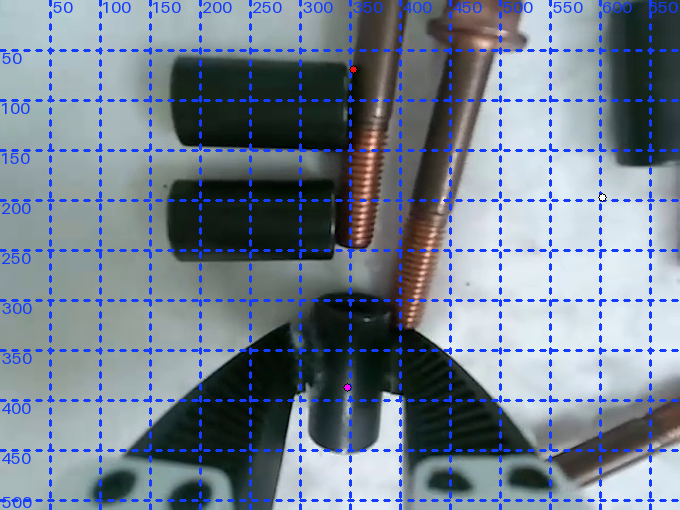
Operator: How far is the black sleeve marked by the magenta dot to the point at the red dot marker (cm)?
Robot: 6.8 centimeters
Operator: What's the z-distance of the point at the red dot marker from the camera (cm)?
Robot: 10.1 centimeters
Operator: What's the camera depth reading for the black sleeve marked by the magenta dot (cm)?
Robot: 10.4 centimeters
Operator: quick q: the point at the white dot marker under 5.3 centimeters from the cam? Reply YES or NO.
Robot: NO
